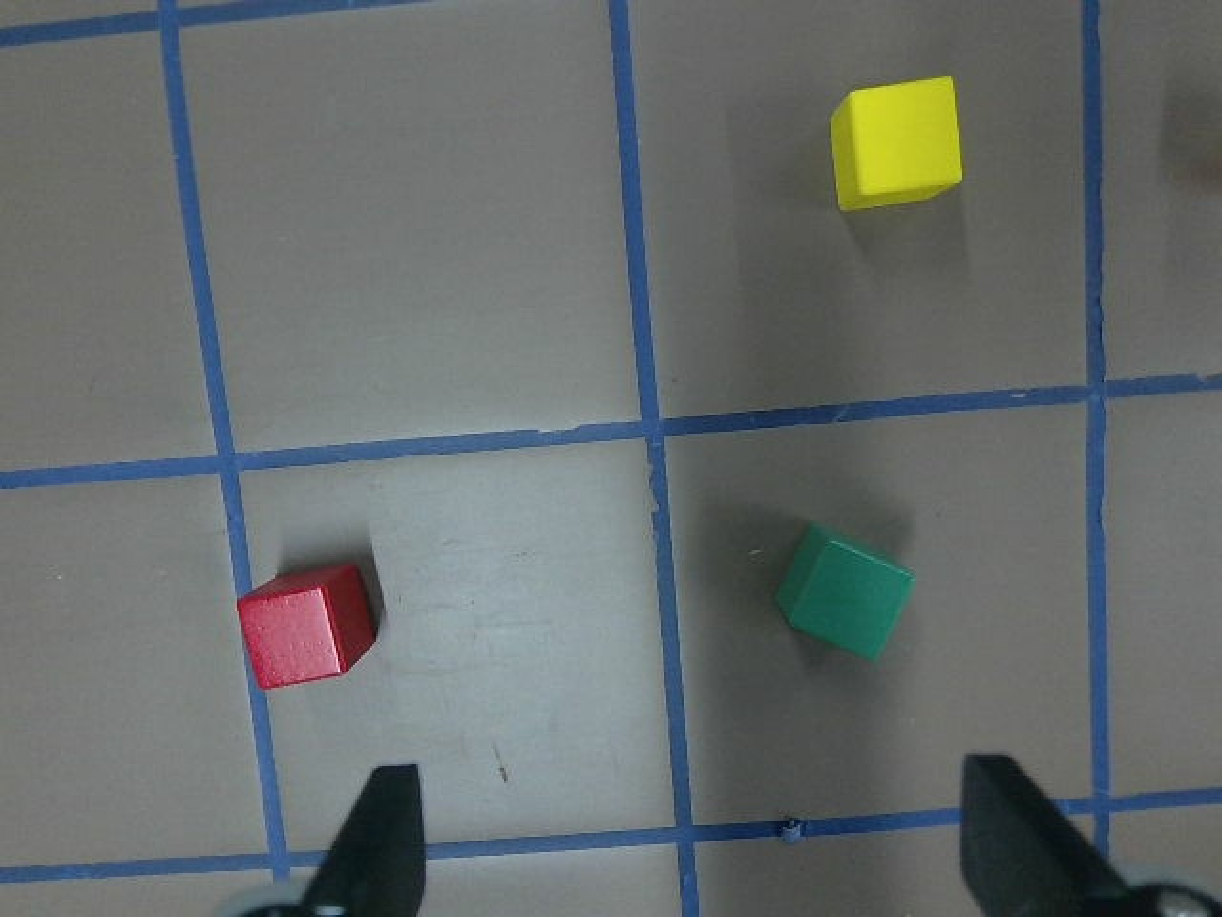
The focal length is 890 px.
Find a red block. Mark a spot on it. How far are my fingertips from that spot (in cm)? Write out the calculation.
Where the fingertips would meet: at (684, 779), depth ~ 16.0 cm
Red block: at (308, 625), depth ~ 45.3 cm
Ahead = object depth - fingertip depth = 45.3 - 16.0 = 29.3 cm
Right of the fingertips ~ -17.0 cm
Down from the fingertips ~ 2.6 cm
Total distance = sqrt(ahead**2 + right**2 + down**2) = sqrt(29.3**2 + (-17.0)**2 + 2.6**2) = 34.0 cm
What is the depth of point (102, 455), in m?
0.497
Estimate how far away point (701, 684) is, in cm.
50.6
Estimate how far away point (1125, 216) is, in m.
0.470
